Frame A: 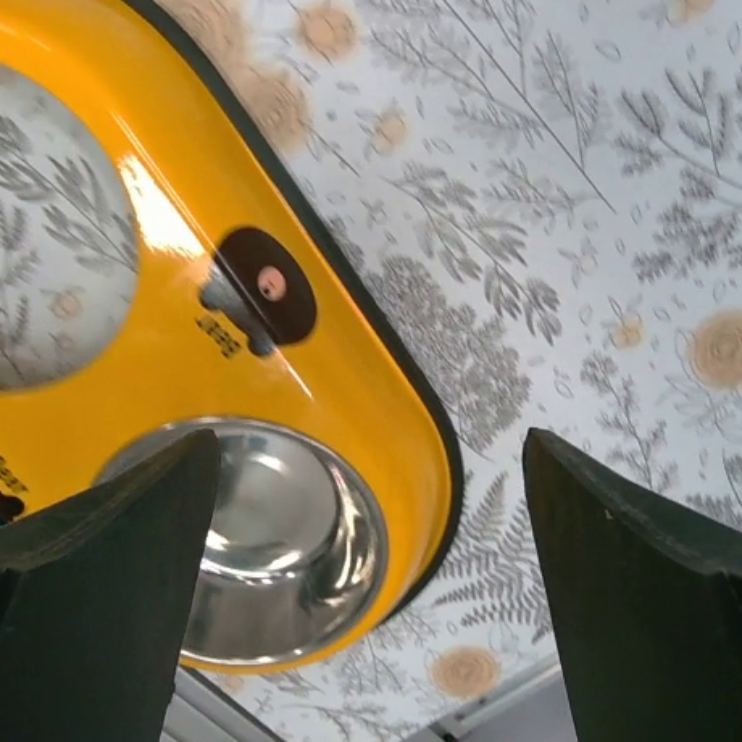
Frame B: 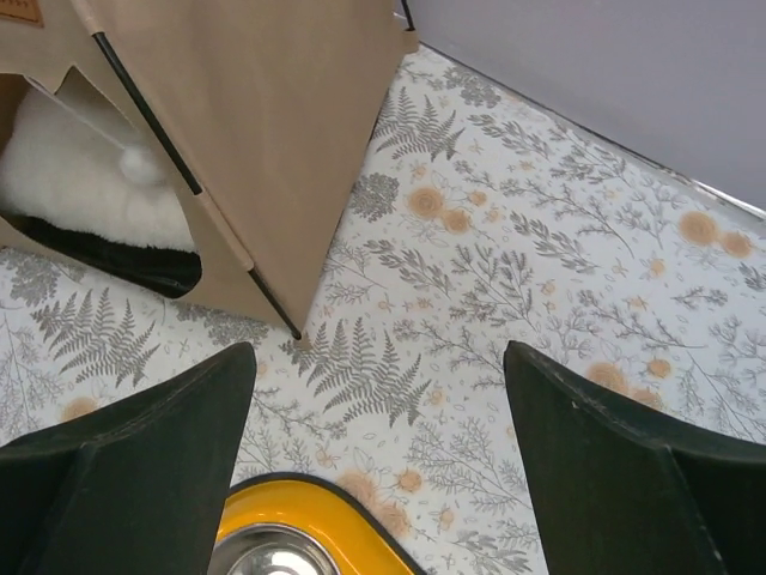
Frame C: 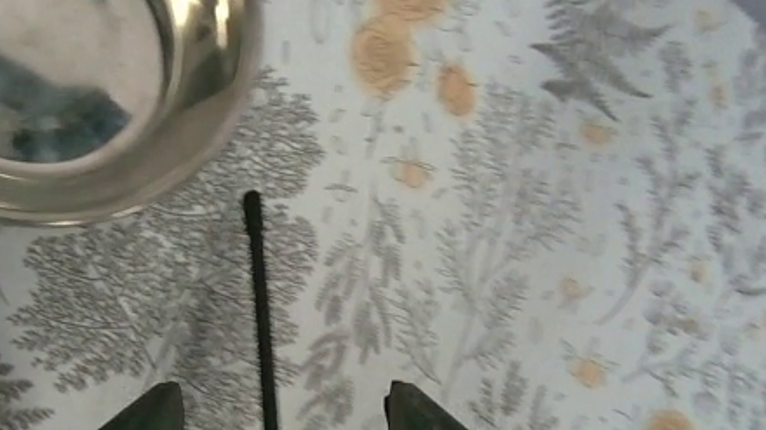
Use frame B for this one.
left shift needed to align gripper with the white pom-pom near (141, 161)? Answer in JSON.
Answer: {"answer": true}
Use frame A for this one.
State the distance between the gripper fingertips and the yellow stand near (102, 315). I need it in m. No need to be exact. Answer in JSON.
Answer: {"answer_m": 0.19}
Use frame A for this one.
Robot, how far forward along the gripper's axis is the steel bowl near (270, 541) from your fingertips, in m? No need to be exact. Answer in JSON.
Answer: {"answer_m": 0.06}
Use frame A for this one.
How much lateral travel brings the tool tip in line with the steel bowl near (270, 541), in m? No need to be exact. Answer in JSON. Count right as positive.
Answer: {"right_m": -0.06}
